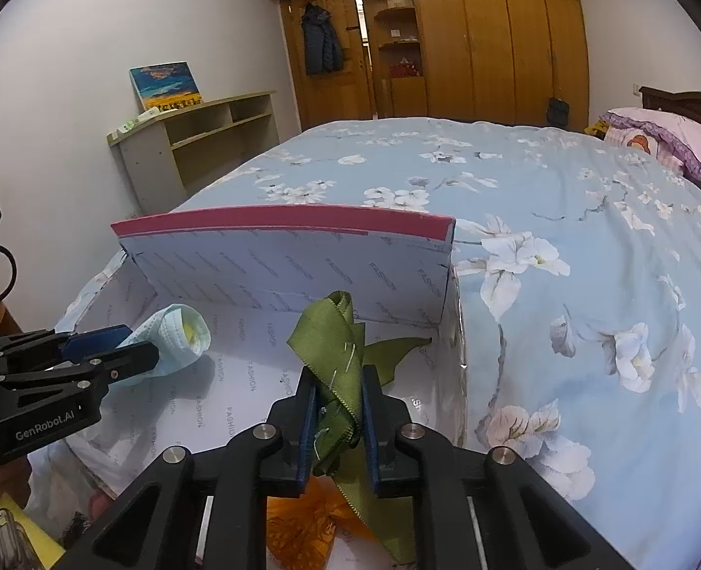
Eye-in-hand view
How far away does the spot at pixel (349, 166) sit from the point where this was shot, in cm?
51.4 cm from the camera.
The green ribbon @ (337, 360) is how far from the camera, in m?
Estimated at 0.107 m.
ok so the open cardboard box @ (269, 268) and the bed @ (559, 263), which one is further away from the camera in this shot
The bed sits farther back.
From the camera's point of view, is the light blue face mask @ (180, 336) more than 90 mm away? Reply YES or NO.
YES.
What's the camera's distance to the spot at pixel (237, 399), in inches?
About 6.6 in.
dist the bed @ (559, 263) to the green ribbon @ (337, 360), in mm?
About 245 mm, straight-line.
